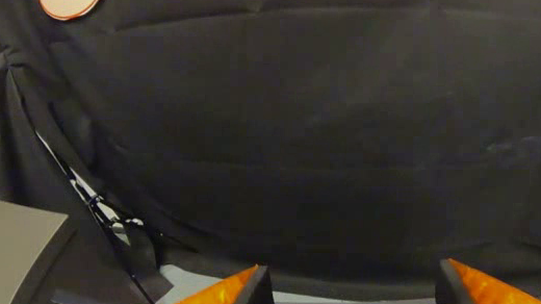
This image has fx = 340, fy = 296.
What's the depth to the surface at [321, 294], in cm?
103.0 cm
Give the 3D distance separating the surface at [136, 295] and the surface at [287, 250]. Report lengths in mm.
616 mm
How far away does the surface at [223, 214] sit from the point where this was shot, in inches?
38.0 in
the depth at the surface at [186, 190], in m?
0.950 m
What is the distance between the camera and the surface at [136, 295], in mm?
1074 mm
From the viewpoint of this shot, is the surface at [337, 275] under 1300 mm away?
yes
